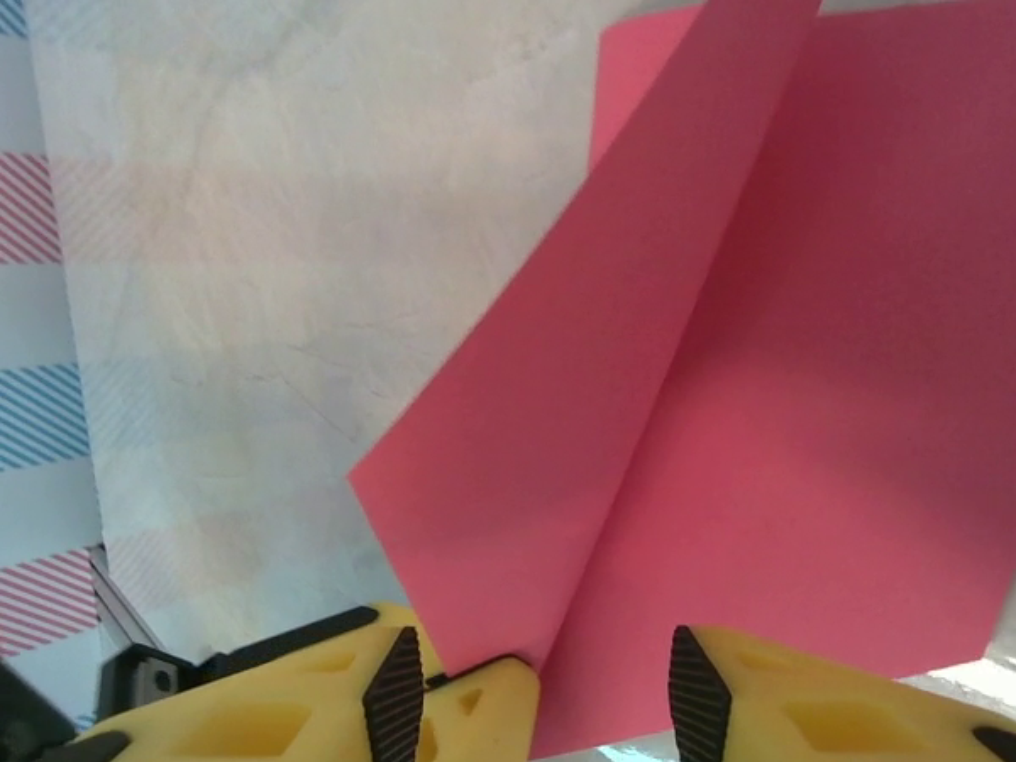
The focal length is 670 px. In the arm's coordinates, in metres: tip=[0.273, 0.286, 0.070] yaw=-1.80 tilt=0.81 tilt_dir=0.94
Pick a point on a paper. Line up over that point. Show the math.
Paper: pixel (833, 481)
Spot straight below the gripper: (745, 545)
Offset right in the image ≈ 0.017 m
Offset up in the image ≈ 0.016 m
Image right, in the arm's axes = (cos(yaw), sin(yaw)) = (cos(-1.80), sin(-1.80)) = (-0.227, -0.974)
Image up, in the arm's axes = (-sin(yaw), cos(yaw)) = (0.974, -0.227)
Move = offset right * image right + offset up * image up = 0.017 * (-0.227, -0.974) + 0.016 * (0.974, -0.227) = (0.012, -0.020) m
Goal = tip + move = (0.273, 0.286) + (0.012, -0.020) = (0.285, 0.266) m
Distance to move = sqrt(0.012^2 + (-0.020)^2) = 0.023 m
Already lined up (within 0.02 m)? 0.023 >= 0.02, so no
